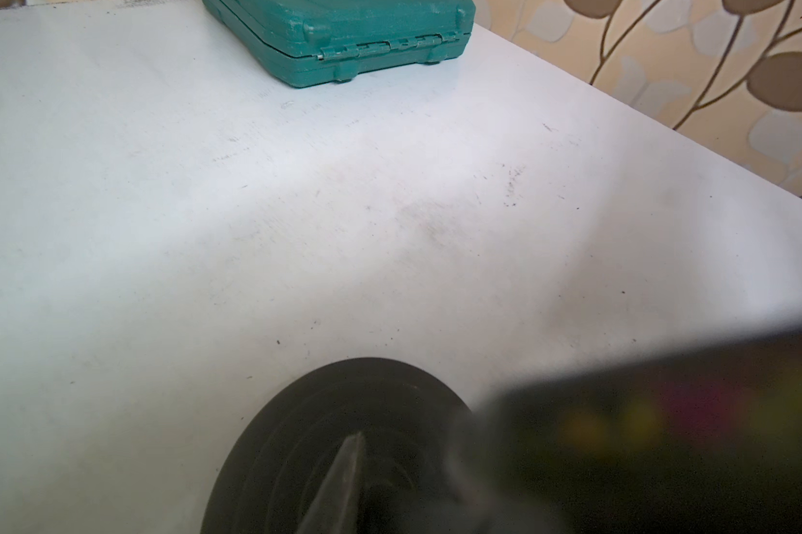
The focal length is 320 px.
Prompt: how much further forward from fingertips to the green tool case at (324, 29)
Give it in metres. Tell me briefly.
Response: The green tool case: 0.254 m.

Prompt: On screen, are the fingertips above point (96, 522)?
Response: Yes.

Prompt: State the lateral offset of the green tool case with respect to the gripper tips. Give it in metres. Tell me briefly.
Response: 0.068 m left, more or less.

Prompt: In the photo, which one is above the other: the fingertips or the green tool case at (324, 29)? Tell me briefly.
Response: In the photo, the green tool case at (324, 29) is above the fingertips.

